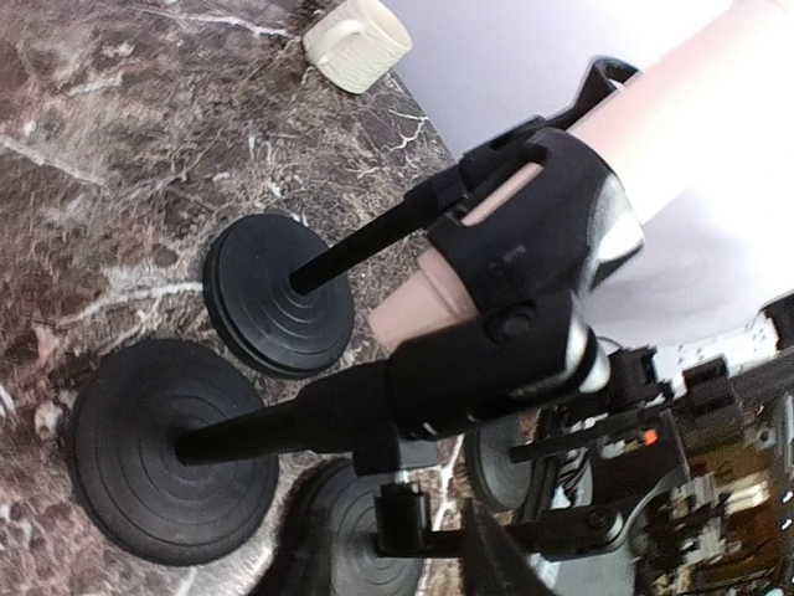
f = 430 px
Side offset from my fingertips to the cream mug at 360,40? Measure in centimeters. left: 3.2 cm
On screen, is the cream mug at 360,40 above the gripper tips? yes
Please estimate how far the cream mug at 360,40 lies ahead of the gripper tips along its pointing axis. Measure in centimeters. 40.3 cm
